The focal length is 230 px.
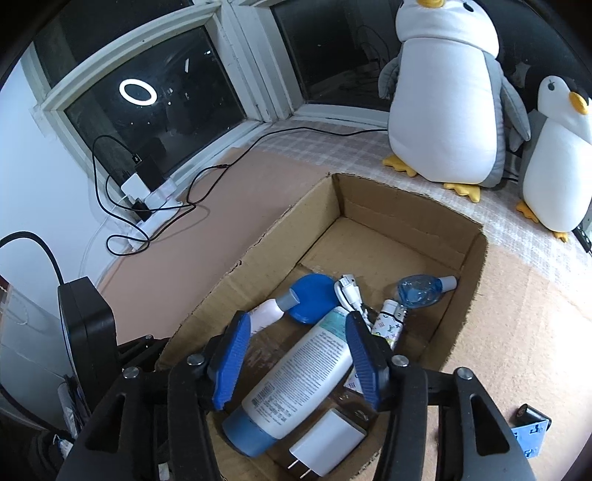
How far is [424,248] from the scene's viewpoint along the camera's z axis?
0.20 metres

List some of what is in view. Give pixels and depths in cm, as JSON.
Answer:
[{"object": "blue lid", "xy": [315, 302], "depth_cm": 20.0}, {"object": "white plug", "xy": [333, 444], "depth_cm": 11.9}, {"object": "open cardboard box", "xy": [281, 229], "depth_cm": 21.0}, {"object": "patterned tube", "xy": [389, 327], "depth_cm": 16.6}, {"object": "grey cap", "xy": [286, 300], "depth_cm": 19.6}, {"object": "large white lotion bottle", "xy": [303, 377], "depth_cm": 15.1}]

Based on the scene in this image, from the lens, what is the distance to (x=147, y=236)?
352 mm

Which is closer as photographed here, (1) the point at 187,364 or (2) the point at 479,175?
(1) the point at 187,364

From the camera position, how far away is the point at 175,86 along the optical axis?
1.138ft

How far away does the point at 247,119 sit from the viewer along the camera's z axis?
1.694 ft

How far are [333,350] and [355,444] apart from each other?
76mm

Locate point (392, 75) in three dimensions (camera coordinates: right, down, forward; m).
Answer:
(0.133, -0.254, 0.222)

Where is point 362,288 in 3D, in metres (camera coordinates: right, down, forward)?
(0.061, 0.029, 0.208)

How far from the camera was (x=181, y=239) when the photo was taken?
1.132 feet

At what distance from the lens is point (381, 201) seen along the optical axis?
21.2 cm

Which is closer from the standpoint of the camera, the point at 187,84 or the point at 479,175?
the point at 479,175

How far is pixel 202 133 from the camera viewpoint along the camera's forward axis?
0.46 metres

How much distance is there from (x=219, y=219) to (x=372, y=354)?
1.042ft

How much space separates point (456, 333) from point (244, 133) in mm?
576

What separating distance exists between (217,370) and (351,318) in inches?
2.60

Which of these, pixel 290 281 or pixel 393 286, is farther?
pixel 290 281

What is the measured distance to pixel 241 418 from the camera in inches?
5.54
